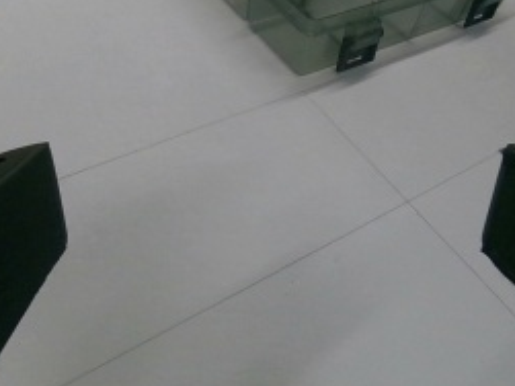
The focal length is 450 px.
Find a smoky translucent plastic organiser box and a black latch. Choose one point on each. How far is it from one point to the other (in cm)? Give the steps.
Smoky translucent plastic organiser box: at (321, 3), depth ≈ 29.1 cm
Black latch: at (364, 33), depth ≈ 26.4 cm
Gap across the image ≈ 3.7 cm
Depth gap = 29.1 - 26.4 = 2.7 cm
Straight-line distance = √(gap across the image² + depth gap²) = √(3.7² + 2.7²) = 4.6 cm
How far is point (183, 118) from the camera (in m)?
0.248
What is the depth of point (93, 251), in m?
0.196
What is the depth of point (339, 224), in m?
0.215
